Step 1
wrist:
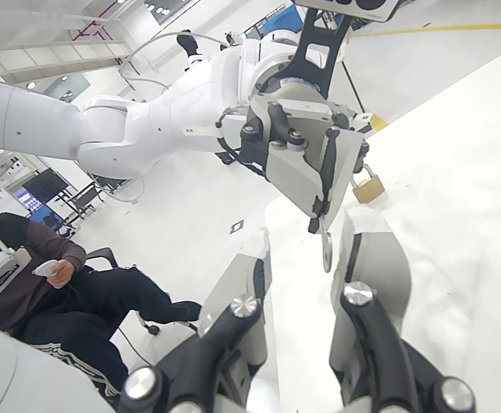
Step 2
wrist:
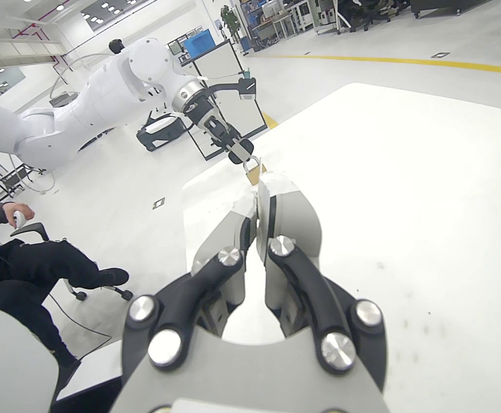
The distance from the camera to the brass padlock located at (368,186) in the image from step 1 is 42.9 centimeters.
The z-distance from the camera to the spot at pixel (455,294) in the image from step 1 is 24.7 centimeters.
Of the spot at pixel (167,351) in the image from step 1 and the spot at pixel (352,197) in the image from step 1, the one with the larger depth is the spot at pixel (167,351) in the image from step 1.
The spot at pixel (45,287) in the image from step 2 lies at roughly 106.8 centimeters from the camera.
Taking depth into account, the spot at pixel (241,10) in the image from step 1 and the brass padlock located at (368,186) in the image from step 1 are 686.7 centimeters apart.
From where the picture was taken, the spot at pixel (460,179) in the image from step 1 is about 35.2 centimeters away.
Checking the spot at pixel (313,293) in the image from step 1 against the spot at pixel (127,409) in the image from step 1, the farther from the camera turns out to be the spot at pixel (313,293) in the image from step 1.
